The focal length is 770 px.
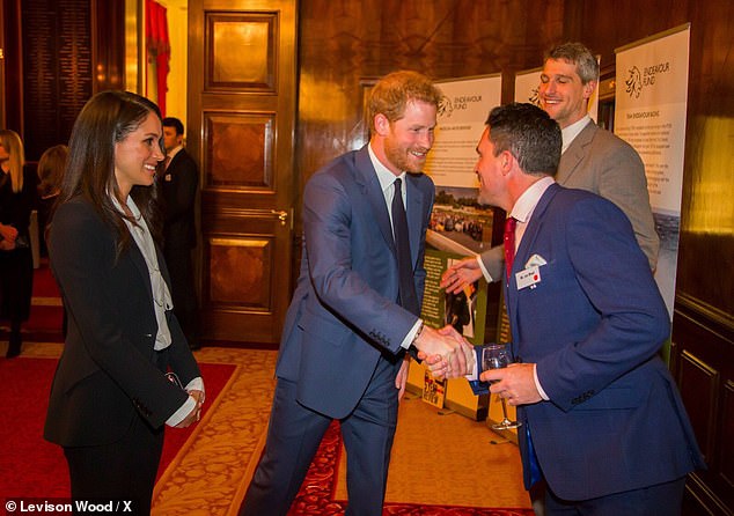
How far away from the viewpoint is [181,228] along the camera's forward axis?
6.39 meters

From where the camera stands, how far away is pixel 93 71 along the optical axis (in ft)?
29.8

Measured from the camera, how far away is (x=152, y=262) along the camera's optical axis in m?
2.21

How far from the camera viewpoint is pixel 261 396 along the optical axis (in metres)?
5.46

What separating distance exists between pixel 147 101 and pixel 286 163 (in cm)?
441

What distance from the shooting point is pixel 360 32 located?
21.4 ft

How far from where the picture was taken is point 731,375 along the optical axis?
3.38 metres

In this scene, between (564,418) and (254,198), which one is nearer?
(564,418)

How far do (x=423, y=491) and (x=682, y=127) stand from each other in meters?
2.15

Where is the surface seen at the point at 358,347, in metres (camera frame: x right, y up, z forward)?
(-0.03, -0.30, 2.61)

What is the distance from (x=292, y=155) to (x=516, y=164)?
15.5 feet

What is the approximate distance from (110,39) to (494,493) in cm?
719

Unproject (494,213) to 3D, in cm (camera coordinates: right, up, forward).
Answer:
(88, 31, 531)

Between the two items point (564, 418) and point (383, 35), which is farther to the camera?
point (383, 35)

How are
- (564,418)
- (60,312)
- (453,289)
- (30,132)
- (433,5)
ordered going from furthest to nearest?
(30,132), (60,312), (433,5), (453,289), (564,418)

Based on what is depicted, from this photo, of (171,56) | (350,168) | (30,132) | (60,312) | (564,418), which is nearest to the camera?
(564,418)

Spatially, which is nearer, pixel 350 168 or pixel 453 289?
pixel 350 168

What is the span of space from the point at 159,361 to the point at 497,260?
1626 mm

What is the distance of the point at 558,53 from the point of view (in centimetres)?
317

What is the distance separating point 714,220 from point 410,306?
1636mm

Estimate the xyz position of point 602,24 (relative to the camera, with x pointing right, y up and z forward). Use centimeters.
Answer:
(155, 154, 509)

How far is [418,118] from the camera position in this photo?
2645 mm

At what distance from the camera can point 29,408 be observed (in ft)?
16.3
